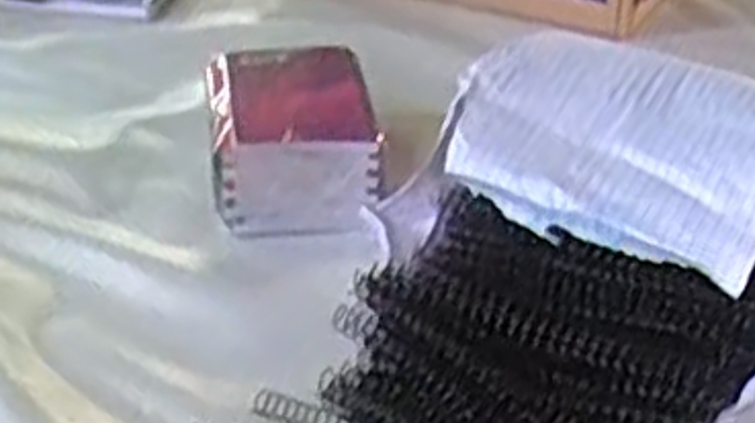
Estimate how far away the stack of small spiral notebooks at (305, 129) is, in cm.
77.0
